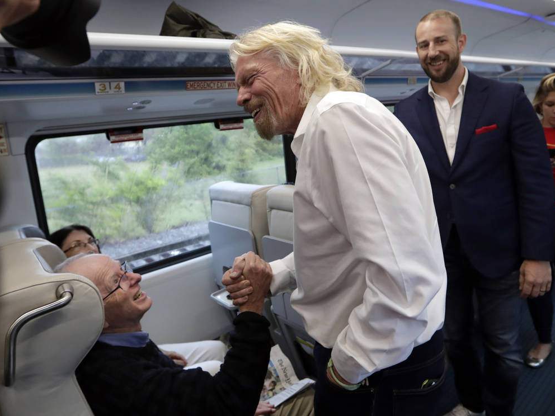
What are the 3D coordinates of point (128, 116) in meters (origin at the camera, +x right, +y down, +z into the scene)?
(-1.26, -0.78, 3.54)

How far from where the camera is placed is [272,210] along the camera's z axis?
9.88ft

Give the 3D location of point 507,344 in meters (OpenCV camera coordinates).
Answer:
(1.27, 0.76, 2.28)

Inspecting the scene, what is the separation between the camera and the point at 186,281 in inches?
152

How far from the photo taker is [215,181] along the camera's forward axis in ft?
14.5

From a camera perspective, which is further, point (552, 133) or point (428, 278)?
point (552, 133)

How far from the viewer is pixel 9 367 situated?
1169 mm

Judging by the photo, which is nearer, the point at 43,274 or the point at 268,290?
the point at 43,274

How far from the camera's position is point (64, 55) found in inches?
26.6

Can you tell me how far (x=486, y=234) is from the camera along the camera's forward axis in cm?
217

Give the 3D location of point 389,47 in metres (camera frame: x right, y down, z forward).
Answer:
(1.48, -2.11, 5.45)

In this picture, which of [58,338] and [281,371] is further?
[281,371]

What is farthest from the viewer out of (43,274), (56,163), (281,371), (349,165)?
(56,163)

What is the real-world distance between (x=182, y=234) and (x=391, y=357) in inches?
130

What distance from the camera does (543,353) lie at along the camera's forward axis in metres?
3.24

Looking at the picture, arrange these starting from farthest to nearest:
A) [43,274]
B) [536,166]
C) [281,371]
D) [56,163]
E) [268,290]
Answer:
[56,163], [281,371], [536,166], [268,290], [43,274]

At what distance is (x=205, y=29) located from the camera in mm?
2504

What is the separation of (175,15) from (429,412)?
8.26 feet

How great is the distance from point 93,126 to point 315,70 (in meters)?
2.58

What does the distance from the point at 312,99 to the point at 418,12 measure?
4.21 meters

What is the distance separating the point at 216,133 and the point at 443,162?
8.76ft

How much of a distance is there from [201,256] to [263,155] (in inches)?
55.3

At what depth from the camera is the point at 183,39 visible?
219 centimetres
